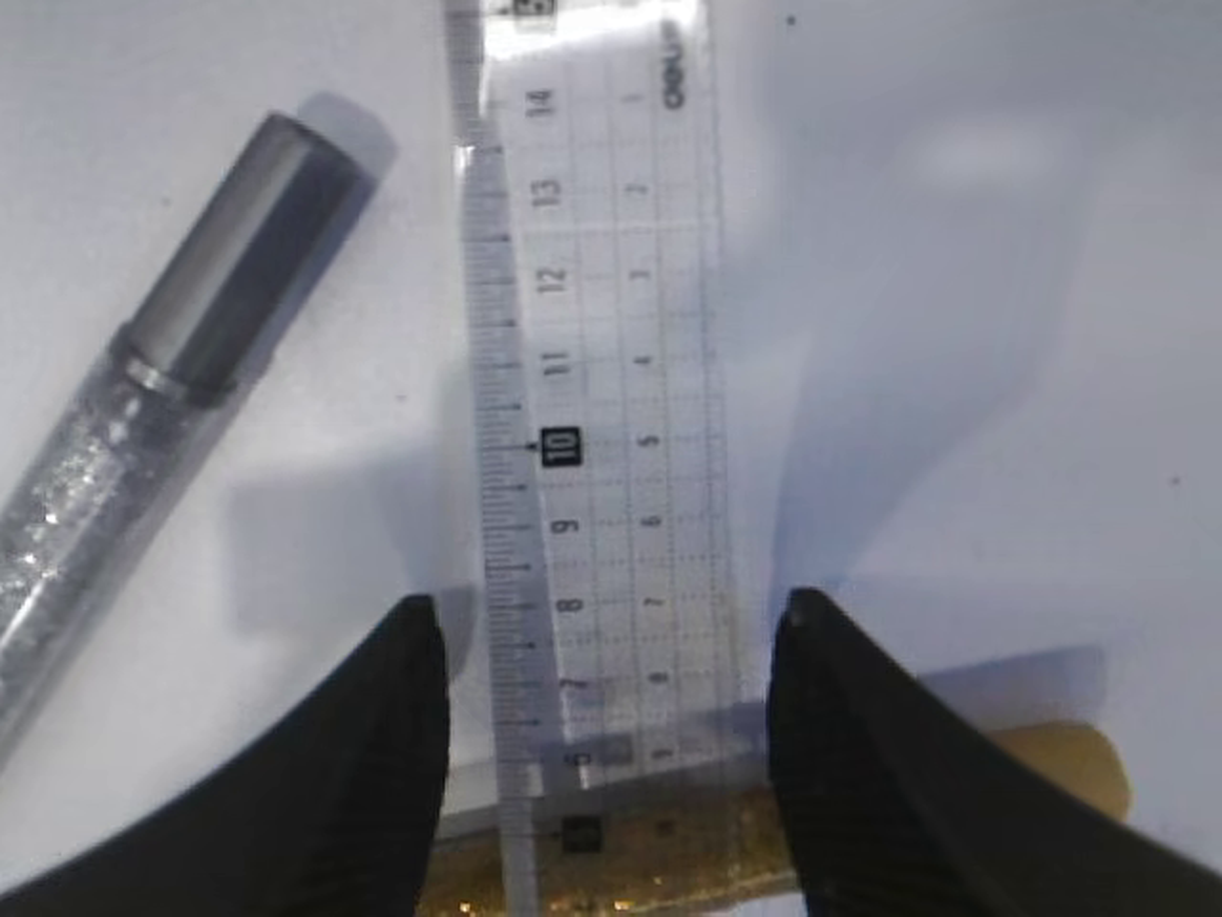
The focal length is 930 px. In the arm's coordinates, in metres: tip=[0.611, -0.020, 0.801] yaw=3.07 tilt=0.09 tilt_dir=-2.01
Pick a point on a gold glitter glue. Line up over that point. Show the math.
Gold glitter glue: at (764, 839)
Going straight down, the gripper lands at: (604, 600)
Gap right in the picture ~ 0.020 m
Gap up in the picture ~ -0.030 m
Picture right, in the arm's axes = (cos(yaw), sin(yaw)) = (cos(3.07), sin(3.07)) = (-0.997, 0.072)
Picture up, in the arm's axes = (-sin(yaw), cos(yaw)) = (-0.072, -0.997)
Move = gap right * picture right + gap up * picture up = 0.020 * (-0.997, 0.072) + (-0.030) * (-0.072, -0.997) = (-0.018, 0.031) m
Goal = tip + move = (0.611, -0.020) + (-0.018, 0.031) = (0.593, 0.011) m
Length of the move = sqrt((-0.018)**2 + 0.031**2) = 0.036 m
Lined up to begin with (within 0.02 m)? 0.036 >= 0.02, so no
